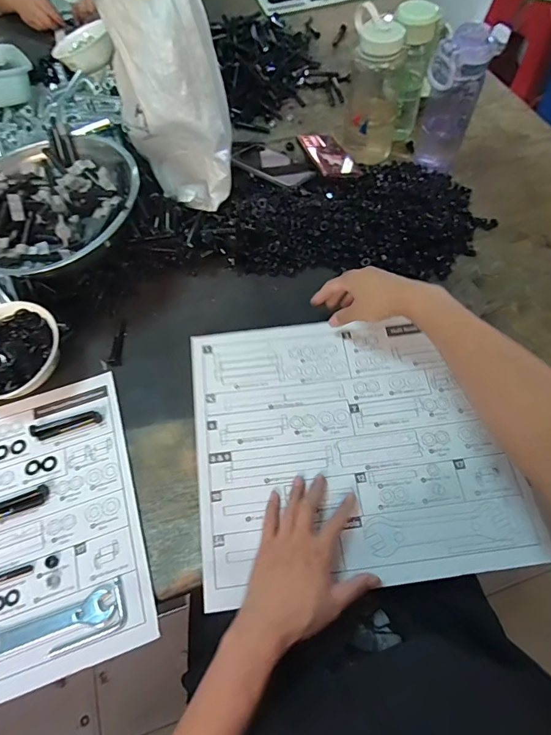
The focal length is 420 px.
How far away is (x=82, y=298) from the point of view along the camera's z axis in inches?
25.34

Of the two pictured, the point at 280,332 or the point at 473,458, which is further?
the point at 280,332

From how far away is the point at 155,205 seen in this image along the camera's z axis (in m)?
0.683

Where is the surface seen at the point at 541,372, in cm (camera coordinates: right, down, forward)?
(22.1, 0.4, 34.8)

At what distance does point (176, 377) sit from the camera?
59.7 centimetres

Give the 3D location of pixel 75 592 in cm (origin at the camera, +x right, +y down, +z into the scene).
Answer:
(-21.8, 24.5, 45.7)

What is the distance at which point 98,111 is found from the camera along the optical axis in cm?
81.9

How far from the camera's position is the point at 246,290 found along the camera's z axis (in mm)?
664

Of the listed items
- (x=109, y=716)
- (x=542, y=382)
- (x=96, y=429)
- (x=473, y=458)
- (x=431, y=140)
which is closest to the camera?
(x=542, y=382)

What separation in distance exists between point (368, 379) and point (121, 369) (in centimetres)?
34.5

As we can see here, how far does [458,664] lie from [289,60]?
43.60 inches

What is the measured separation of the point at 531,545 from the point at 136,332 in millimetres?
573

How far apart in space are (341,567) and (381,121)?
75.5 centimetres

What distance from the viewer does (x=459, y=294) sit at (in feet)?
2.087

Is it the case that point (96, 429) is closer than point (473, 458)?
No

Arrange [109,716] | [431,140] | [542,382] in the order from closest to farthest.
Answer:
[542,382] → [431,140] → [109,716]

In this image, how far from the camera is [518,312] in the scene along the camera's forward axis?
61.4 centimetres

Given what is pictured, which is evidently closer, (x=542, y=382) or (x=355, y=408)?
(x=542, y=382)

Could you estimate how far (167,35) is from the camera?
54.4cm

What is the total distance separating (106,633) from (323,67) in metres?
1.166

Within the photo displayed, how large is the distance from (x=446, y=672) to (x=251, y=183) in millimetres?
748

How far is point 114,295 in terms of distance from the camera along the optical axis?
652mm

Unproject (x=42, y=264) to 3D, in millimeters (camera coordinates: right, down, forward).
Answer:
(-320, -141, 578)
